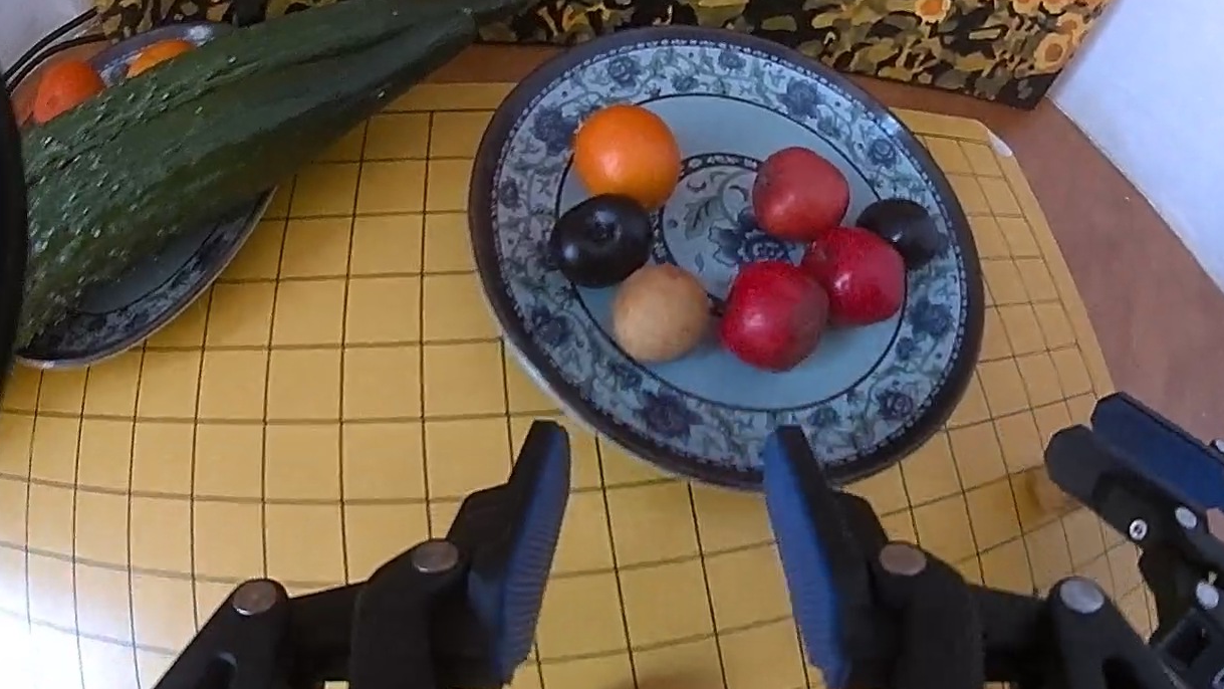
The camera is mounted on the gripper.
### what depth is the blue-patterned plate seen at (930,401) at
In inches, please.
6.9 in

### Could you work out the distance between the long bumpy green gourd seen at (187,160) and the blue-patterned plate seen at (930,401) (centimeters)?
22.4 cm

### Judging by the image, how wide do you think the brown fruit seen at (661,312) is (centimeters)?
2.7 cm

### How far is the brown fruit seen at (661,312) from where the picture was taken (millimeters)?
159 mm

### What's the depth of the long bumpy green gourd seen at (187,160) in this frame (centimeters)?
12.3 cm

